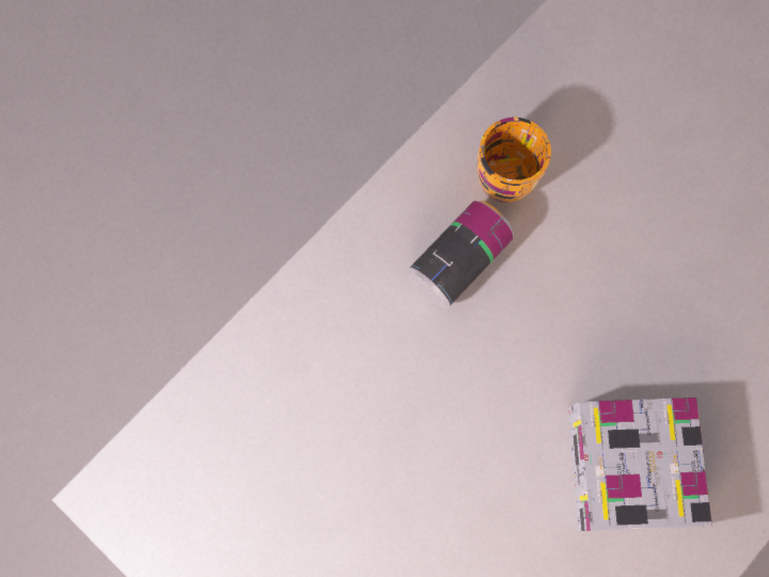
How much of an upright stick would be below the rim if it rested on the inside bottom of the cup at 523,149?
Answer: 8.6 centimeters.
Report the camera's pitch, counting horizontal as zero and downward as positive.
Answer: 76°.
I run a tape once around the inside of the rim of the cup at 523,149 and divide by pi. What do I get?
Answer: 7.4 centimeters.
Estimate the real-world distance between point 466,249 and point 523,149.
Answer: 16.5 centimeters.
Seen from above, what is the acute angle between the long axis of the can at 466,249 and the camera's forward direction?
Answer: 42°.
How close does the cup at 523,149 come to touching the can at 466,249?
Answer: 2.0 centimeters.
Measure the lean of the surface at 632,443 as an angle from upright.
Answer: 90°.
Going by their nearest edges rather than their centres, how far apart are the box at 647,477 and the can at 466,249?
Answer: 18.0 centimeters.
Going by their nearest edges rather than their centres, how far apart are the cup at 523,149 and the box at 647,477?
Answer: 25.4 centimeters.
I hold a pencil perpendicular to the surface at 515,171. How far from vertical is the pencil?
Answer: 0°.
